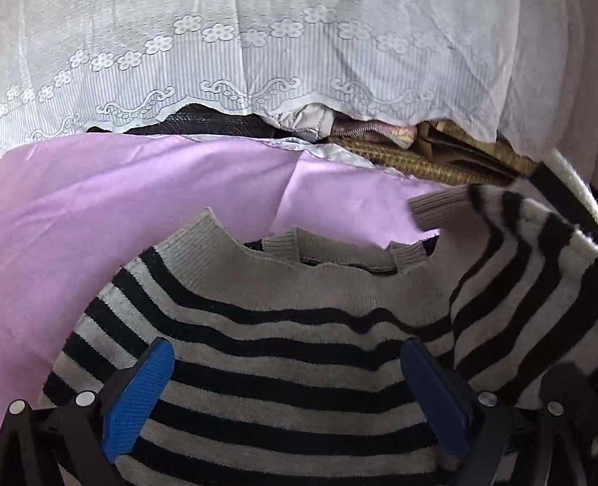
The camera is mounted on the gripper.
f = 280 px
| 3D dist the spot at pixel 316,321 to the spot at pixel 316,417 (cm) | 6 |
| estimated depth of the spot at pixel 316,321 (cm) | 18 |
| the spot at pixel 428,326 observed depth (cm) | 18 |
| distance from camera to the spot at pixel 199,87 (cm) | 41 |
